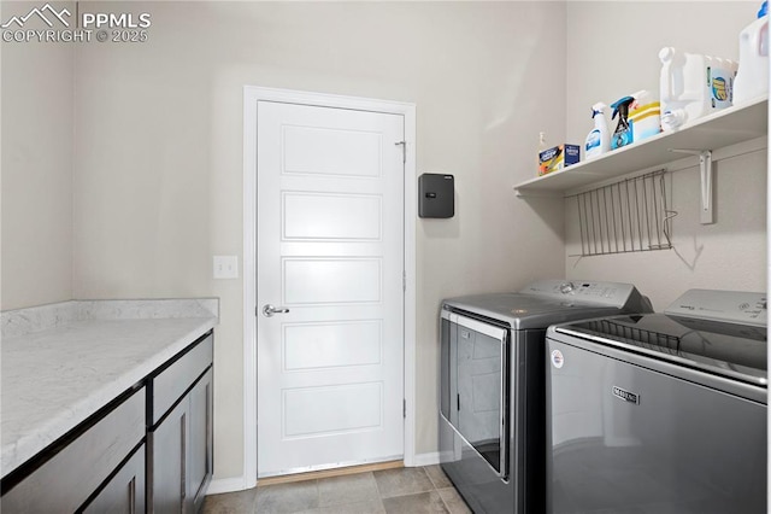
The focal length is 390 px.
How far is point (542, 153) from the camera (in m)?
2.31
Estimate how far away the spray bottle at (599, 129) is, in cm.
174.1
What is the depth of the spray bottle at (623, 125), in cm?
168.8
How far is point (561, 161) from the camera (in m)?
2.09
